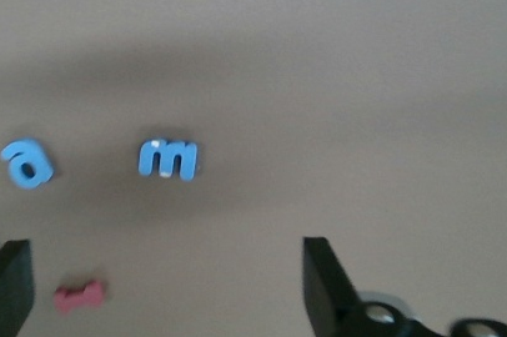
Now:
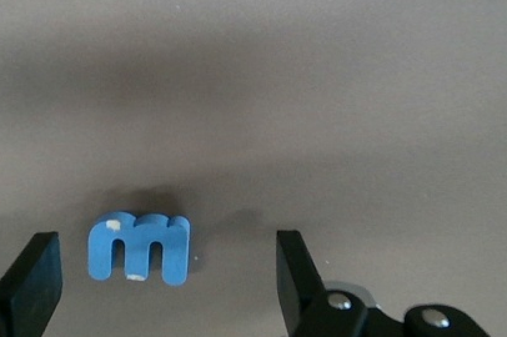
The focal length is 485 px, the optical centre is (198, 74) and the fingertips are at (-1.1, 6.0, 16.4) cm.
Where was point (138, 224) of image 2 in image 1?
[169, 144]
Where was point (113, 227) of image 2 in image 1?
[155, 145]
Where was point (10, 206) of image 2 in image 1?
[95, 132]
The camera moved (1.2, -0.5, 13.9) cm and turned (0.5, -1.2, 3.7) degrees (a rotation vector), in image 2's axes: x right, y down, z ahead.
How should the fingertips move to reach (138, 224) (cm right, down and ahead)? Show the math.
Same point in image 1: (169, 144)
Lens distortion: small
Corrected for the turn = (169, 144) rotated by (-0.5, 1.2, -3.7) degrees = (184, 150)
Shift in y = 150 - 224 = -74 px
Pixels from centre = 150 - 74 = 76 px
Depth = (focal length · move down - pixels from centre · move ahead) / shift = (485 · (-0.5) - 76 · 13.9) / (-74) = (-242.5 - 1056.4) / (-74) = -1298.9 / (-74) = 17.6 cm
Right of the camera = (x - centre x) · depth / focal length = (138 - 198) · 17.6 / 485 = -2.2 cm
Down from the camera = (y - centre y) · depth / focal length = (224 - 74) · 17.6 / 485 = 5.4 cm
Offset = (right, down, depth) - fingertips = (-2.2, 5.4, 17.6) - (-1.1, 6.0, 16.4) = (-1.1, -0.6, 1.2) cm
Between the fingers? maybe
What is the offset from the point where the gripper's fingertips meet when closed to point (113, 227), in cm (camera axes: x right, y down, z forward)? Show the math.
Same point in image 1: (155, 145)
Lens distortion: small
Corrected for the turn = (155, 145) rotated by (-0.5, 1.2, -3.7) degrees = (170, 152)
Shift in y = 152 - 227 = -75 px
Pixels from centre = 152 - 74 = 78 px
Depth = (focal length · move down - pixels from centre · move ahead) / shift = (485 · (-0.5) - 78 · 13.9) / (-75) = (-242.5 - 1084.2) / (-75) = -1326.7 / (-75) = 17.7 cm
Right of the camera = (x - centre x) · depth / focal length = (113 - 198) · 17.7 / 485 = -3.1 cm
Down from the camera = (y - centre y) · depth / focal length = (227 - 74) · 17.7 / 485 = 5.6 cm
Offset = (right, down, depth) - fingertips = (-3.1, 5.6, 17.7) - (-1.1, 6.0, 16.4) = (-2.0, -0.4, 1.3) cm
Between the fingers? maybe
